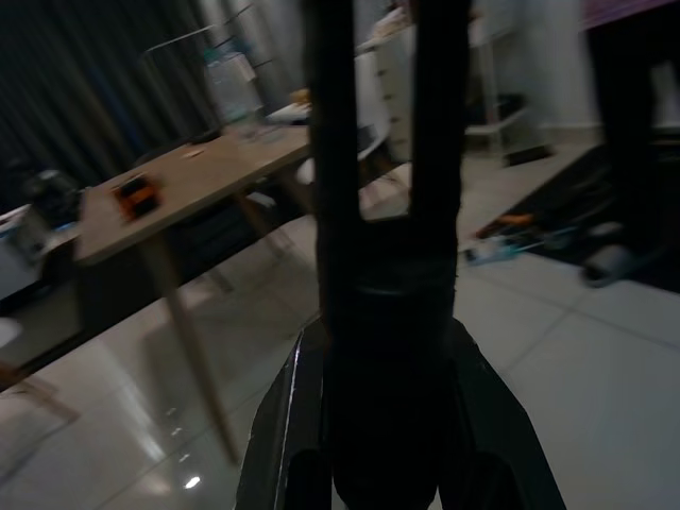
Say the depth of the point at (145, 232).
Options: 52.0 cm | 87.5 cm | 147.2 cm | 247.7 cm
87.5 cm
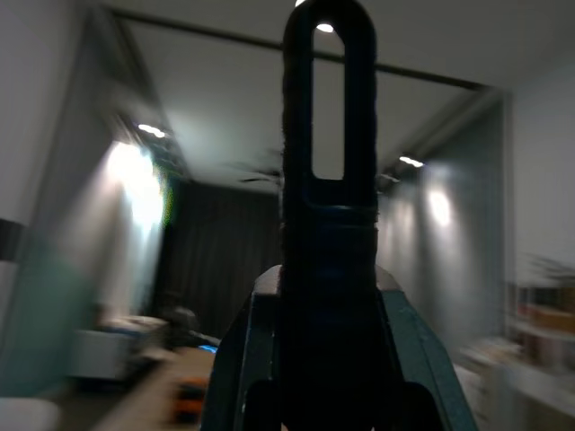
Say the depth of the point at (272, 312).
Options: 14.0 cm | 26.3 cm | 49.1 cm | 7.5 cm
7.5 cm
